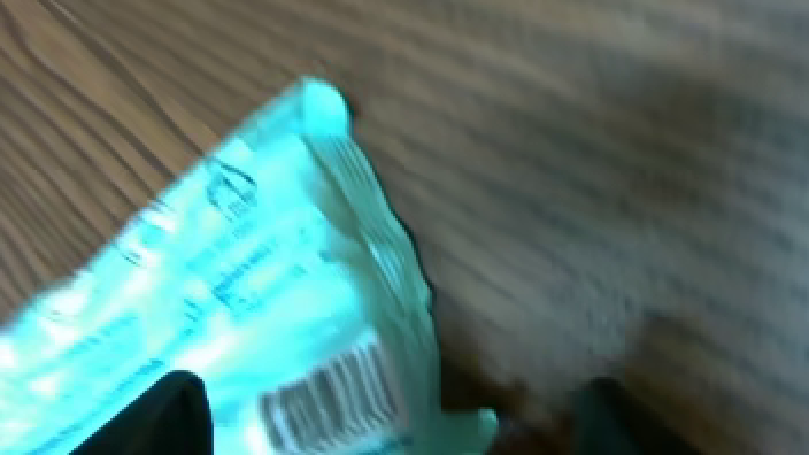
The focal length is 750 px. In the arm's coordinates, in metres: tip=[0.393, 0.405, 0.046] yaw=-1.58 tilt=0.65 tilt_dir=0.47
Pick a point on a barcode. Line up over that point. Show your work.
Barcode: pixel (329, 407)
Going straight down, the gripper lands at: (488, 355)
Gap right in the picture ~ -0.023 m
Gap up in the picture ~ -0.007 m
Picture right, in the arm's axes = (cos(yaw), sin(yaw)) = (cos(-1.58), sin(-1.58)) = (-0.009, -1.000)
Picture up, in the arm's axes = (-sin(yaw), cos(yaw)) = (1.000, -0.009)
Move = gap right * picture right + gap up * picture up = -0.023 * (-0.009, -1.000) + (-0.007) * (1.000, -0.009) = (-0.007, 0.023) m
Goal = tip + move = (0.393, 0.405) + (-0.007, 0.023) = (0.386, 0.428) m
Distance to move = sqrt((-0.007)**2 + 0.023**2) = 0.024 m
Lined up already (within 0.02 m)? 0.024 >= 0.02, so no
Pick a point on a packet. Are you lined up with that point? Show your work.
Packet: pixel (253, 288)
Going straight down, the gripper lands at: (488, 355)
Gap right in the picture ~ -0.038 m
Gap up in the picture ~ 0.014 m
Picture right, in the arm's axes = (cos(yaw), sin(yaw)) = (cos(-1.58), sin(-1.58)) = (-0.009, -1.000)
Picture up, in the arm's axes = (-sin(yaw), cos(yaw)) = (1.000, -0.009)
Move = gap right * picture right + gap up * picture up = -0.038 * (-0.009, -1.000) + 0.014 * (1.000, -0.009) = (0.014, 0.038) m
Goal = tip + move = (0.393, 0.405) + (0.014, 0.038) = (0.407, 0.443) m
Distance to move = sqrt(0.014**2 + 0.038**2) = 0.040 m
Lined up (within 0.02 m)? 0.040 >= 0.02, so no
